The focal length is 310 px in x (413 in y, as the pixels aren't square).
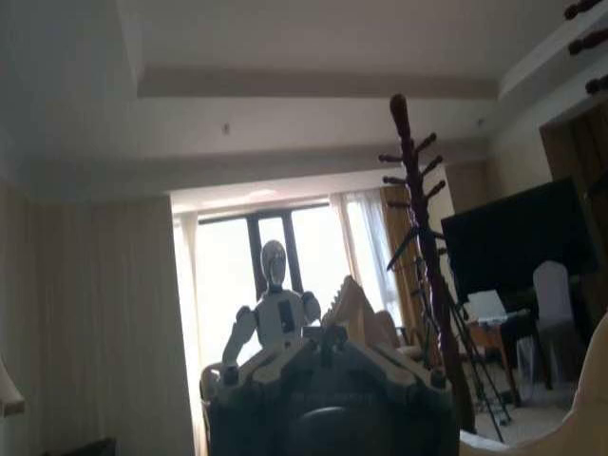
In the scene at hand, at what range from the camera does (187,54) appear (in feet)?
7.89

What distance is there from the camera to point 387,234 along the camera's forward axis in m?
5.37

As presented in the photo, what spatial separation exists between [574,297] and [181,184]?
4.65 meters

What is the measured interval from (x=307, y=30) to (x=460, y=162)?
3.52 meters

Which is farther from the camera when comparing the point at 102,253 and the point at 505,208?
the point at 505,208

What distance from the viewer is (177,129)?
284.2cm

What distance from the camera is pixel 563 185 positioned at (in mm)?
3719

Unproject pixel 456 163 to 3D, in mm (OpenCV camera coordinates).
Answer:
(2418, -815, 5036)

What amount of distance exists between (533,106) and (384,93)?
8.519ft

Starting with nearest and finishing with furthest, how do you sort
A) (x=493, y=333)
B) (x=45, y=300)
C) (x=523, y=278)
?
(x=45, y=300), (x=493, y=333), (x=523, y=278)

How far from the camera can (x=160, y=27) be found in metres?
2.15

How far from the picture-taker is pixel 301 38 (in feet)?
8.54

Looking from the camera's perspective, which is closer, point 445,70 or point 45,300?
point 45,300

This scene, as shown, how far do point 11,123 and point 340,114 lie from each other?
9.234 ft

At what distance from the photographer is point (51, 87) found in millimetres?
2081

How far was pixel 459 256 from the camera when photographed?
439.4cm

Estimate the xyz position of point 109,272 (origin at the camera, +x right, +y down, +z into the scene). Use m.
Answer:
(-1.952, 0.309, 3.000)

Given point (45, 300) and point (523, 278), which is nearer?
point (45, 300)

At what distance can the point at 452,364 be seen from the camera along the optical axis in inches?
54.90

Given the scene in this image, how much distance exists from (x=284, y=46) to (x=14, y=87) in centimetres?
187.7

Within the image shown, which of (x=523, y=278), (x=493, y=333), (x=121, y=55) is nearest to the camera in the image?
(x=121, y=55)

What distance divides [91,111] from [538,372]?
4668mm

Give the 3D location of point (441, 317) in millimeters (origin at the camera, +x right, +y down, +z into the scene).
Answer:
(613, 304, 1423)
